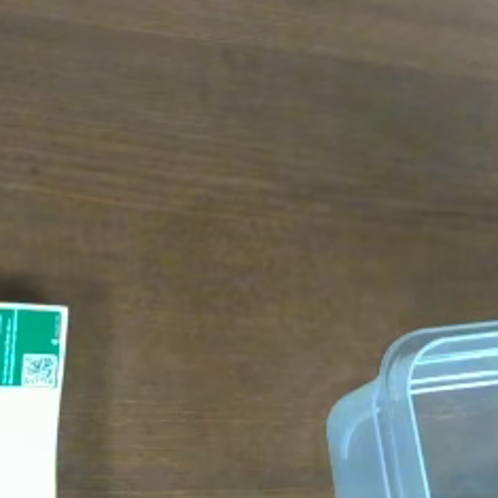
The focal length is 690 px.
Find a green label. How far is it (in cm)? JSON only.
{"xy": [18, 348], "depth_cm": 28.3}
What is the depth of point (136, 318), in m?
0.33
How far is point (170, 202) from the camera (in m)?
0.35
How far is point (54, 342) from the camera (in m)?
0.29
